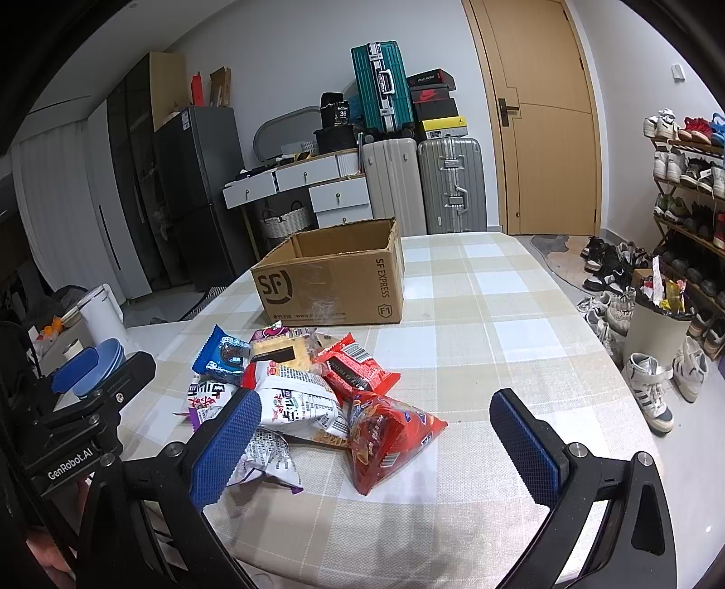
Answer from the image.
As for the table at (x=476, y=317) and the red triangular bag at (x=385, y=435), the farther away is the table.
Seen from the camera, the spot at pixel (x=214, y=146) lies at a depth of 1.59 meters.
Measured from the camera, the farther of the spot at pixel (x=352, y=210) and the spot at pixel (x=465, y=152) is the spot at pixel (x=352, y=210).
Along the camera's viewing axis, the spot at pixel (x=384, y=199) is 1.55 meters out.
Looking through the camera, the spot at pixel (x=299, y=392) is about 0.22 meters away.
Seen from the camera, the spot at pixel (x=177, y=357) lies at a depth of 0.39 meters.
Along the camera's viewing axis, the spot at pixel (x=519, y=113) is 1.54 meters out.
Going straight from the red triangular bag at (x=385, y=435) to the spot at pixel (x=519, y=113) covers 2.41 meters.
